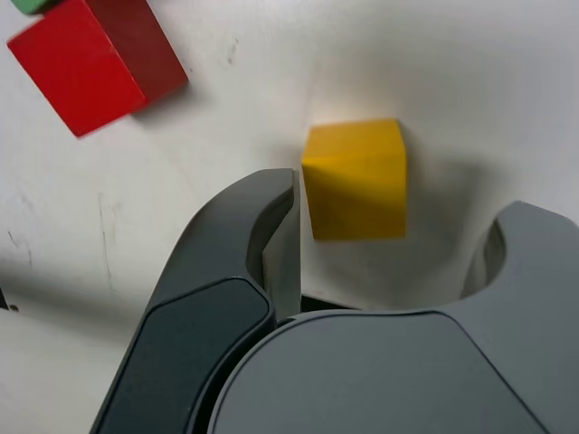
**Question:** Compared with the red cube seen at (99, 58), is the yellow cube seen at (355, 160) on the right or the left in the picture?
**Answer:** Right.

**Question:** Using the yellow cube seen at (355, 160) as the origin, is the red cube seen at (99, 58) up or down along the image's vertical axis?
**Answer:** Up.

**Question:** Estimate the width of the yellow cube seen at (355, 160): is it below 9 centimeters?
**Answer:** Yes.

